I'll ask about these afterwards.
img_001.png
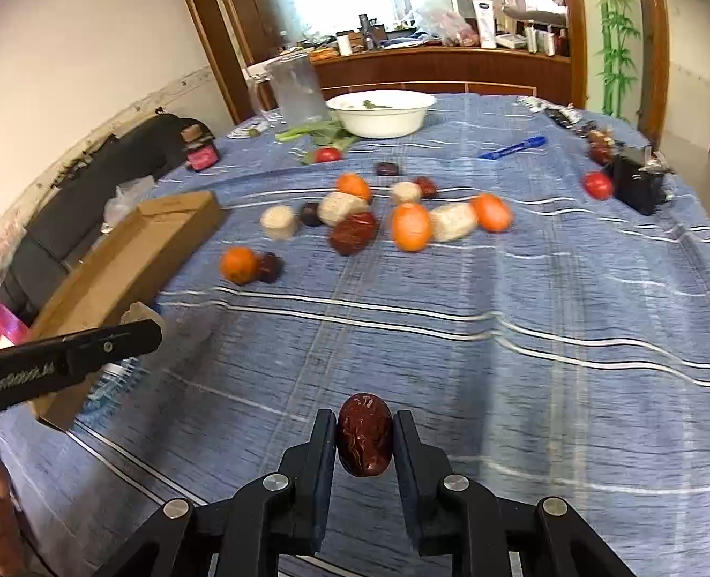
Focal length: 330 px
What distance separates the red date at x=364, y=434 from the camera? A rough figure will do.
About 105 mm.

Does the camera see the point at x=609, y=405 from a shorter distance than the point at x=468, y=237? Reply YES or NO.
YES.

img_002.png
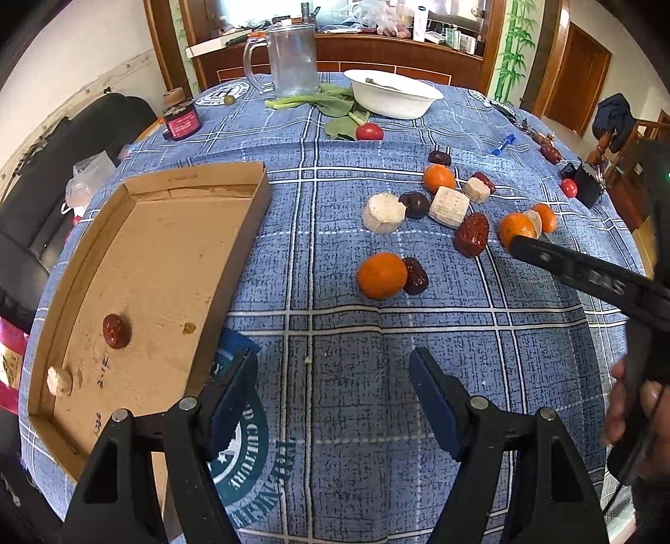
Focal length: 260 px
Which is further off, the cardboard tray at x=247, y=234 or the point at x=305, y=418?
The cardboard tray at x=247, y=234.

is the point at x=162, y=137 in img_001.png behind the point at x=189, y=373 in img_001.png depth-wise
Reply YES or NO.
YES.

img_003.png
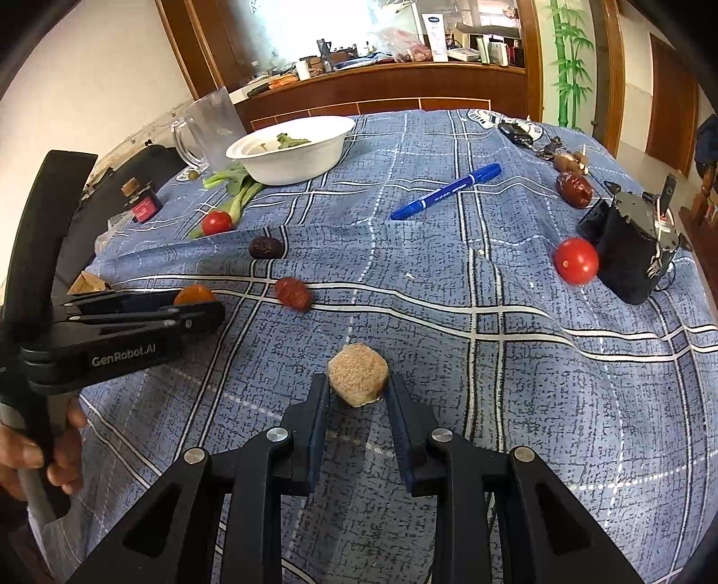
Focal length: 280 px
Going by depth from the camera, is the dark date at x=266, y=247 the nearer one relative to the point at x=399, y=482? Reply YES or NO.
NO.

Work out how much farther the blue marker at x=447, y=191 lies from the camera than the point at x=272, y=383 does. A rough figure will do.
About 66 mm.

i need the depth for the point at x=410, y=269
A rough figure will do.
About 170 mm.

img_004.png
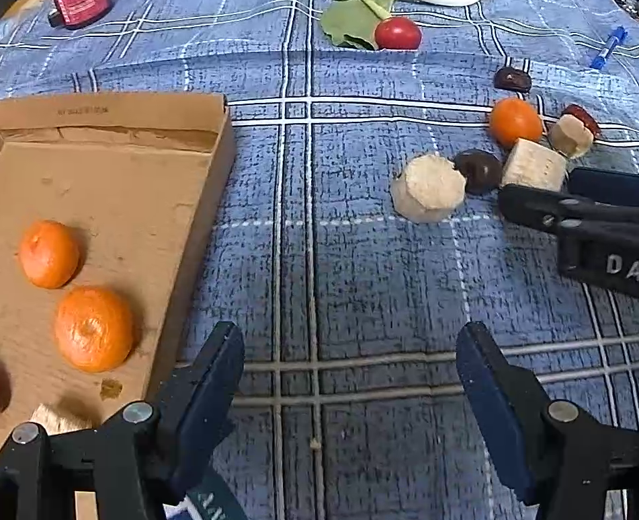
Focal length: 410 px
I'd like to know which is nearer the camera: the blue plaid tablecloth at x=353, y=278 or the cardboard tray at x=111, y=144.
The blue plaid tablecloth.

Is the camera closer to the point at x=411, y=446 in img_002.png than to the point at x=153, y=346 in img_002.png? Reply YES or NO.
YES.

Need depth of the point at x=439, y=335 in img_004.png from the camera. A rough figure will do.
About 173 mm.

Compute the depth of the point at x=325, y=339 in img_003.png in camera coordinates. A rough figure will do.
About 153 mm.

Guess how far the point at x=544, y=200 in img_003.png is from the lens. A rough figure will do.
About 181 mm.

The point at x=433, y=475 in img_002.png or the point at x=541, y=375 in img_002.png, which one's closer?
The point at x=433, y=475 in img_002.png.

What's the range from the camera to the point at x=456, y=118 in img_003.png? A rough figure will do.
About 322 mm.

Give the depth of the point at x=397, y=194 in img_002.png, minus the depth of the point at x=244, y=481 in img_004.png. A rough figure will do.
84 mm.

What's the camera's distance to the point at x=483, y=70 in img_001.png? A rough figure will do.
About 743 mm.

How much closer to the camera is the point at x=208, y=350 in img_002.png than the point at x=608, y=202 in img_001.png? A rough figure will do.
107 mm.

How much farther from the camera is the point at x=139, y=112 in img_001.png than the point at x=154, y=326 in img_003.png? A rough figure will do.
1081 mm.

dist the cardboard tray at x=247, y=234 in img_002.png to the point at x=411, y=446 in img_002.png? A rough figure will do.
About 185 mm.

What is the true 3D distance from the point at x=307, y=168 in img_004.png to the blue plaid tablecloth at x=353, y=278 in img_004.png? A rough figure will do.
About 68 mm.

